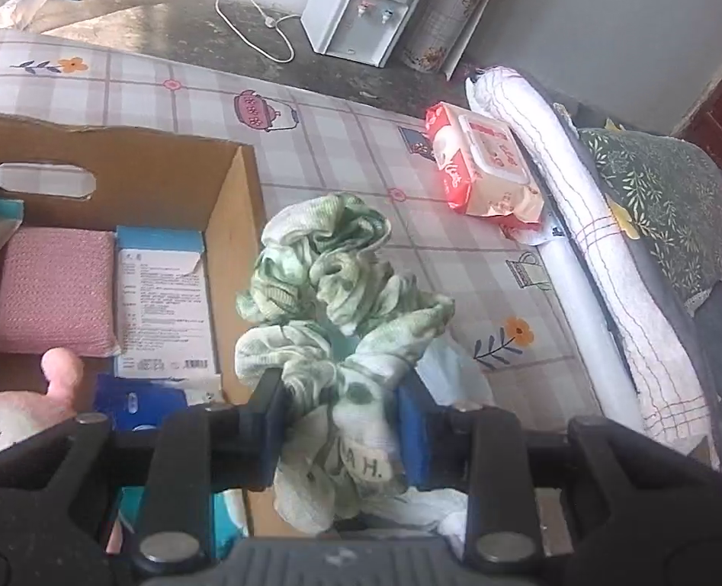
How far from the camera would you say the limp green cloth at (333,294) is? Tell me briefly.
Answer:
Close to 14.4 cm.
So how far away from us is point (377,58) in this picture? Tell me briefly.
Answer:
175.2 cm from the camera.
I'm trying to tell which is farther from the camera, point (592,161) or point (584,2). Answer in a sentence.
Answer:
Point (584,2) is the more distant one.
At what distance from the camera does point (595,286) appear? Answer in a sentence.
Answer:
I'd estimate 60.2 cm.
